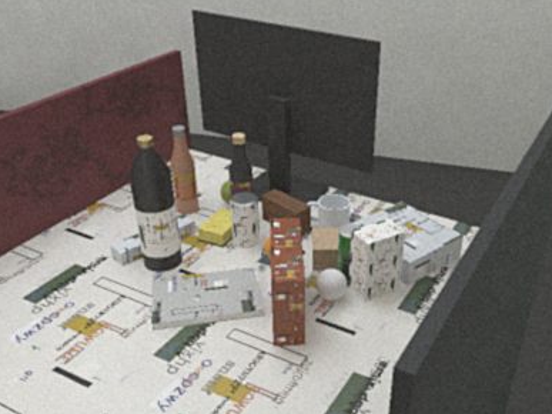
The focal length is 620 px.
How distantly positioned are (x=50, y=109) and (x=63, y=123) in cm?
5.2

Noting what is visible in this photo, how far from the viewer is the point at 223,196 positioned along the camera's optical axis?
66.21 inches

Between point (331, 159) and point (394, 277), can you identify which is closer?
point (394, 277)

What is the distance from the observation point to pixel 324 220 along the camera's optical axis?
1.546m

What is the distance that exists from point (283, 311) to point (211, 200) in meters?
0.627

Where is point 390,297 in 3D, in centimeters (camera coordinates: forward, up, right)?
(133.7, -19.8, 24.9)

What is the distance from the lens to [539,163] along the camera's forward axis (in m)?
0.914

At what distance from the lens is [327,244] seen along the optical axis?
141.7cm

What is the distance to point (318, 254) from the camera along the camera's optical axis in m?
1.409

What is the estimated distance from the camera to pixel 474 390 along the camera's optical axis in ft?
3.079

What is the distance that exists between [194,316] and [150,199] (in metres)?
0.268

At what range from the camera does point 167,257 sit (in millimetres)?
1432

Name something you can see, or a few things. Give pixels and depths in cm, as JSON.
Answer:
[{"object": "block", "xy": [285, 209], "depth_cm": 154.7}, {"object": "can", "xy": [244, 219], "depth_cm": 147.9}, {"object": "monitor", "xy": [288, 94], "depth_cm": 160.8}, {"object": "box", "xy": [324, 249], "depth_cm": 140.2}]

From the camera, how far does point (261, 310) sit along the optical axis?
129.3cm

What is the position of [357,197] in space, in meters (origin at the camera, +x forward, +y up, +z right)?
(1.728, 0.026, 0.227)

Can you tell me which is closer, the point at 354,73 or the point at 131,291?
the point at 131,291

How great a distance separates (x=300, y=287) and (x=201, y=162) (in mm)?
889

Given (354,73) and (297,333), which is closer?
(297,333)
